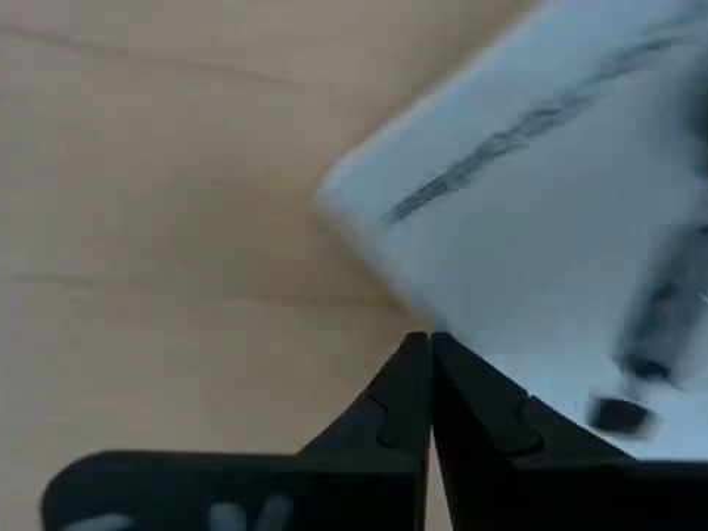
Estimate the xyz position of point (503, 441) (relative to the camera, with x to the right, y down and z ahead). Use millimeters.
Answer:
(19, 22, 59)

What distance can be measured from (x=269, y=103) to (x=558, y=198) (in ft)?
0.225

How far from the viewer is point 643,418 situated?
123 mm

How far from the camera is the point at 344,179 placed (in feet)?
0.340

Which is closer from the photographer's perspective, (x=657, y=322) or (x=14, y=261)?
(x=14, y=261)

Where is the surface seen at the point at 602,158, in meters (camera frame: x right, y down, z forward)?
(0.058, -0.025, 0.109)

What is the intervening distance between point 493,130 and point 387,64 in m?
0.028

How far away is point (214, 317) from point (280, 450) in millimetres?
33

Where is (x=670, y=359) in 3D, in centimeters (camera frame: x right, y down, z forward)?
(8.2, 2.4, 12.0)

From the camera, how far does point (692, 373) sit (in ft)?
0.397

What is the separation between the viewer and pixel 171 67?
0.305 ft

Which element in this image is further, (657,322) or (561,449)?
(657,322)

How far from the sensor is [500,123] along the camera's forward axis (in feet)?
0.350

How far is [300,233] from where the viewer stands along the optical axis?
102 mm

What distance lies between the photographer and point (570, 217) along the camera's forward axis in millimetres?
112

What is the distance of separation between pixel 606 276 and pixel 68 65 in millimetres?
124

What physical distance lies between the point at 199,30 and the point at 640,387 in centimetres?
13.3

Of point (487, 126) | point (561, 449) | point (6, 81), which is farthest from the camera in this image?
point (487, 126)

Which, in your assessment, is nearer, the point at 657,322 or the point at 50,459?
the point at 50,459

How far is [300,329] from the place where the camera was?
10.4 centimetres

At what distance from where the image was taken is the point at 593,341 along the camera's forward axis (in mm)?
119

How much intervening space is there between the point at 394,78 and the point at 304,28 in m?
0.021

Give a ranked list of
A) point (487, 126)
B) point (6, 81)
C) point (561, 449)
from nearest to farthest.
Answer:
1. point (561, 449)
2. point (6, 81)
3. point (487, 126)
